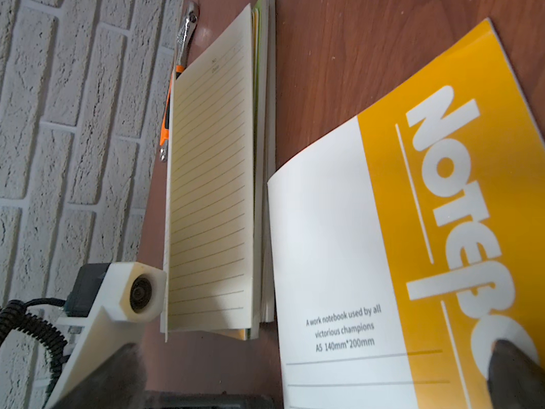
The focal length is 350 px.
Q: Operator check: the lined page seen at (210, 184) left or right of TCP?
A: Left
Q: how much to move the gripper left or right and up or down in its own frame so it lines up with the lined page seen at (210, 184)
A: Left 7.7 centimetres, then down 3.1 centimetres
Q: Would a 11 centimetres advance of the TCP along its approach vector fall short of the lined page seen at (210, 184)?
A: Yes
